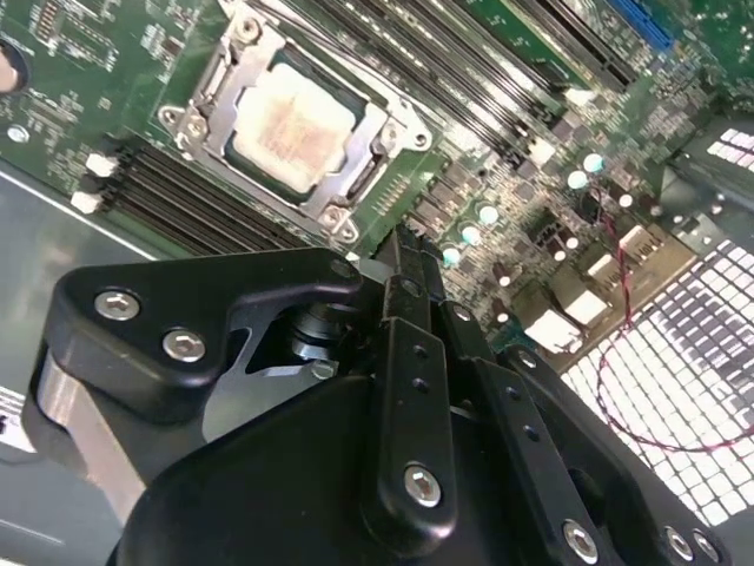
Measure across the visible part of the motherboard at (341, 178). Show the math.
Real size ≈ 28.9 cm
Edges: (35, 178), (661, 178)
Size in the image = 661 − 35 = 626 px
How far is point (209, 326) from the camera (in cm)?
7.5
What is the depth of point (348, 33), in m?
0.182
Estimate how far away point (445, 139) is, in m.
0.204
